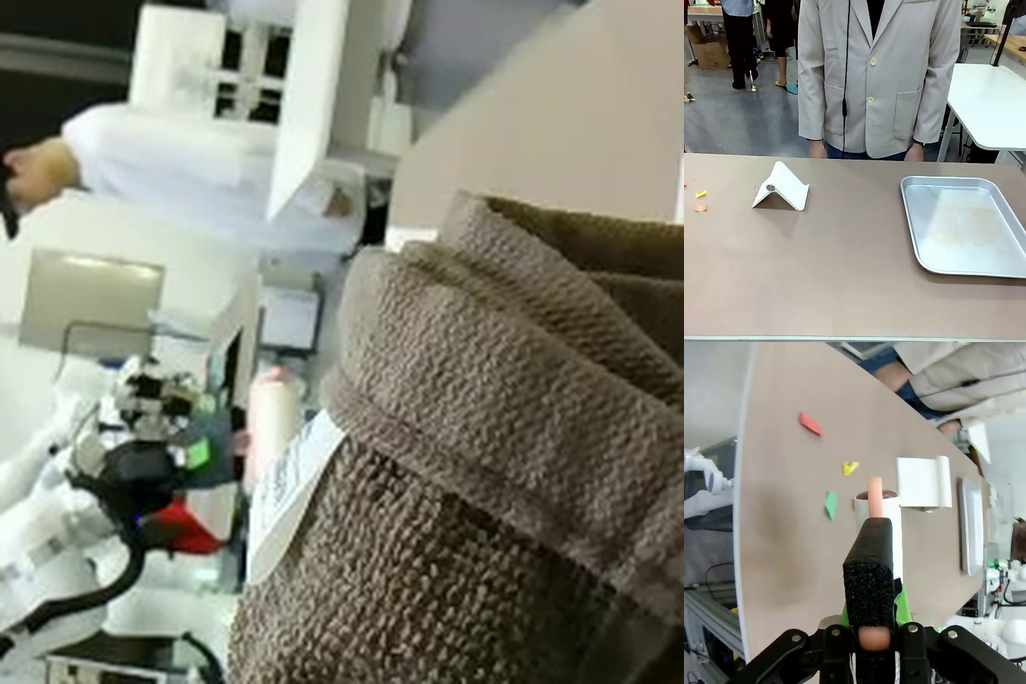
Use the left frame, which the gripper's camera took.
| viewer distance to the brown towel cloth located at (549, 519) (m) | 0.109 |
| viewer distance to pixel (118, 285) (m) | 6.250 |
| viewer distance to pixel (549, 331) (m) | 0.117 |
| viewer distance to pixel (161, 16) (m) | 5.339 |
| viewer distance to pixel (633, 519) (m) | 0.108 |
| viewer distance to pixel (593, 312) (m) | 0.119 |
